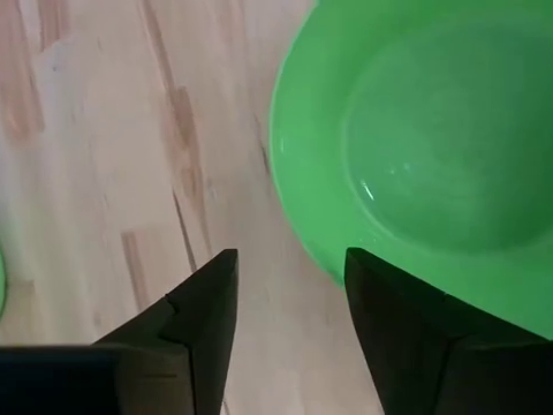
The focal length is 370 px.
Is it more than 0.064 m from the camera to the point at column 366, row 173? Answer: yep
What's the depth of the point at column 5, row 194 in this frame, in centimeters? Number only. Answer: 25.6
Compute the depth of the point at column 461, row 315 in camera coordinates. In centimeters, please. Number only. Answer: 6.9
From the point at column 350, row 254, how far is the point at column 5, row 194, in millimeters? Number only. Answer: 261
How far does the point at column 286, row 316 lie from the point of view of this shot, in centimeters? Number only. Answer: 17.5
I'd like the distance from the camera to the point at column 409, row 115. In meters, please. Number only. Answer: 0.144
